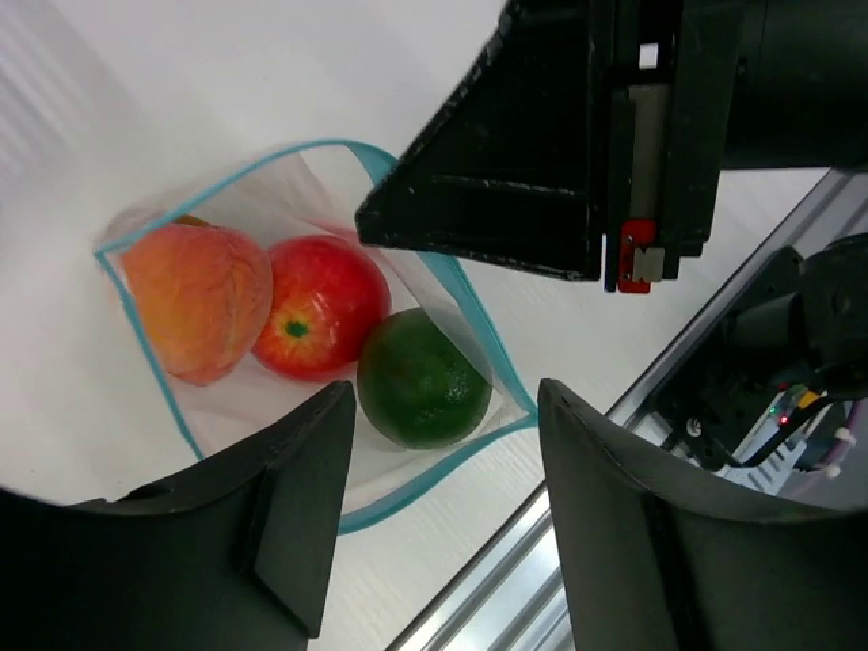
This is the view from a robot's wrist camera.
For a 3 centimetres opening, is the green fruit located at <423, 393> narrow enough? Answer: No.
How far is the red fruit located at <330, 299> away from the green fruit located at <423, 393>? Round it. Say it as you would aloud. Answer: Seven centimetres.
